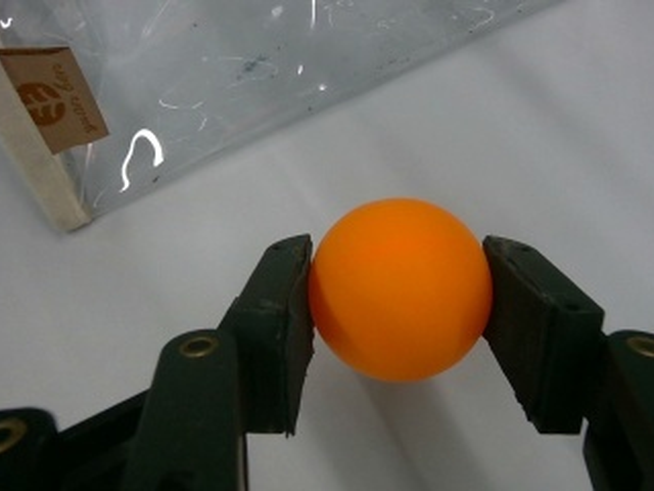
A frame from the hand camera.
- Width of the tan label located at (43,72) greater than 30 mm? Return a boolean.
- False
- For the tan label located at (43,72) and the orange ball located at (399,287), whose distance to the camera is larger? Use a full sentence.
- Between the orange ball located at (399,287) and the tan label located at (43,72), the one that lies farther from the camera is the tan label.
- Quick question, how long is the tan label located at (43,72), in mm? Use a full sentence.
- The length of the tan label located at (43,72) is about 29 mm.
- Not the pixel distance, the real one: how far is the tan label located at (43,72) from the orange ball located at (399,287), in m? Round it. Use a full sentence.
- The segment joining the tan label located at (43,72) and the orange ball located at (399,287) has a length of 0.12 m.
